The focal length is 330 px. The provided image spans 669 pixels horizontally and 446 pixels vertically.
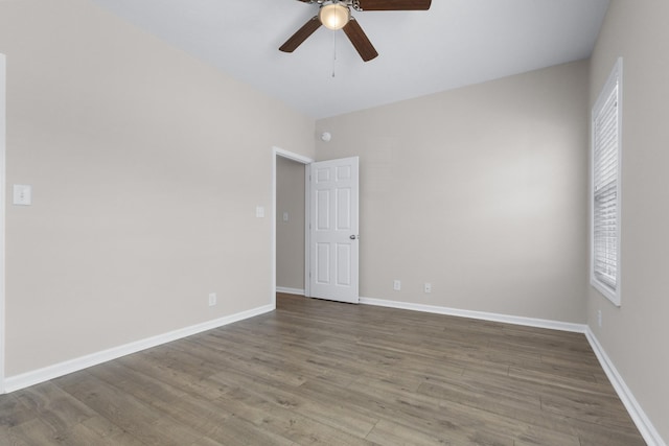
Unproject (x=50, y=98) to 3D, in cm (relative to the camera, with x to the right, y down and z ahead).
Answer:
(-201, -88, 231)

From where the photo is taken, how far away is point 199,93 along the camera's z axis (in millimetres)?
3352

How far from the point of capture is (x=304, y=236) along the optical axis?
205 inches

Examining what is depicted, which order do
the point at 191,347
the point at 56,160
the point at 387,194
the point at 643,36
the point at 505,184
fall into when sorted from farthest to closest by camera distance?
the point at 387,194, the point at 505,184, the point at 191,347, the point at 56,160, the point at 643,36

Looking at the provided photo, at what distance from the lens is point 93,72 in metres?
2.53

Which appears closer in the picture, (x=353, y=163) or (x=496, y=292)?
(x=496, y=292)

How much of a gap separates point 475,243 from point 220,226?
2.94 metres

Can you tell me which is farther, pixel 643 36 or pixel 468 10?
pixel 468 10

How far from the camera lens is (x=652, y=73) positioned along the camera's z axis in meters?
1.67

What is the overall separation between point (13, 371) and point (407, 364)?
2682 mm

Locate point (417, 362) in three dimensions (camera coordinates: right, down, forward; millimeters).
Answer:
(652, 1100, 2562)

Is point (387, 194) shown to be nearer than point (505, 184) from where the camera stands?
No

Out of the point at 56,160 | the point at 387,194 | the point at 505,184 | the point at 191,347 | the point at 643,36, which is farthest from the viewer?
the point at 387,194

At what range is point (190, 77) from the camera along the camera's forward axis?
3.27 m

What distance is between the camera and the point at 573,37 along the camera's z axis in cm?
293

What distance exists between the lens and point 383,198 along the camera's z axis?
179 inches

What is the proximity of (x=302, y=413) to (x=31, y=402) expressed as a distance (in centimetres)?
164

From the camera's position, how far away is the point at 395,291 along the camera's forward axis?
441 cm

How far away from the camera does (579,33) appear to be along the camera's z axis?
2.88 meters

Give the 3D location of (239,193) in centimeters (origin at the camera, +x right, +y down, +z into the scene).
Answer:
(-110, -34, 381)

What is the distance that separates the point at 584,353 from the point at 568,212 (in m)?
1.40

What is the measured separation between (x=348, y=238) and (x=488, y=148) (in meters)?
2.12

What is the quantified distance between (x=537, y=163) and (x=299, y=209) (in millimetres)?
3298
